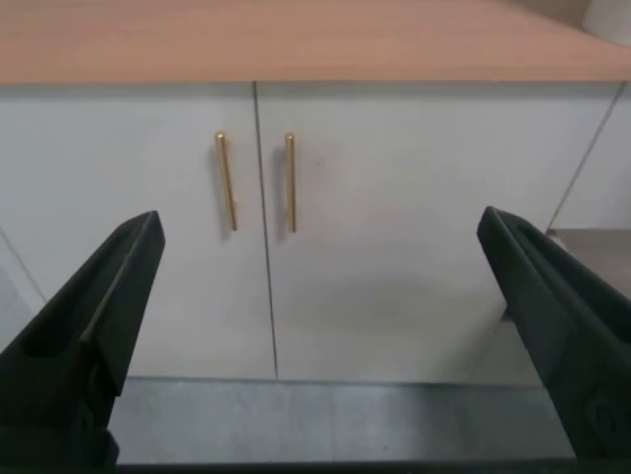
nearest to cam (the spot at (254, 358)|the spot at (484, 46)): The spot at (484, 46).
the spot at (455, 66) depth value: 44.8 cm.
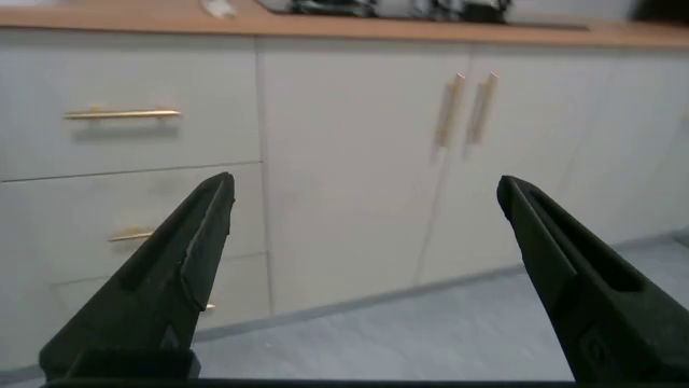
nearest to cam (the spot at (66, 237)|the spot at (97, 23)): The spot at (97, 23).
the spot at (100, 233) depth value: 64.4 cm.
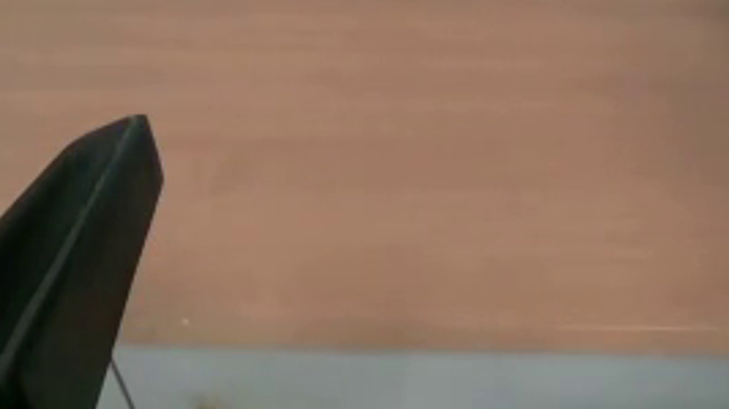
nearest to cam (the spot at (612, 372)|the spot at (582, 134)): The spot at (612, 372).
the spot at (651, 298) depth value: 37.3 cm.
